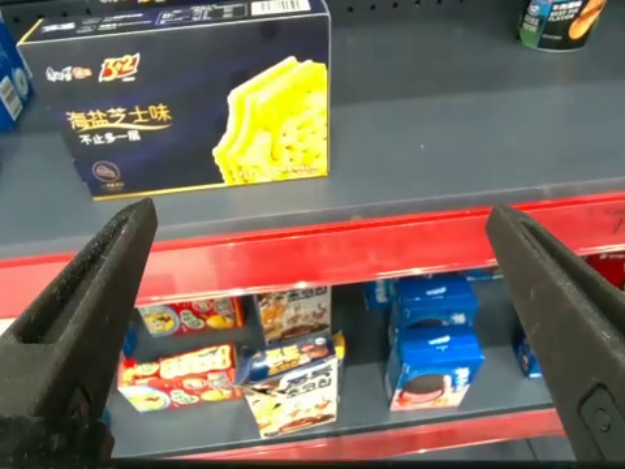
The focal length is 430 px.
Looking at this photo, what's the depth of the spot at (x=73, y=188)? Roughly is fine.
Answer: 26 centimeters
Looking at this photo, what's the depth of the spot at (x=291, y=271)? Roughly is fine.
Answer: 24 centimeters
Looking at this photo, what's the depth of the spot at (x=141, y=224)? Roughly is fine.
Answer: 11 centimeters
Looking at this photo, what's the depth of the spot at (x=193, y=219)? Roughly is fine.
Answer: 23 centimeters
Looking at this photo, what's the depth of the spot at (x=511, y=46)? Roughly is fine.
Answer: 40 centimeters
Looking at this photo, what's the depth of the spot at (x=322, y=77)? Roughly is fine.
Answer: 20 centimeters
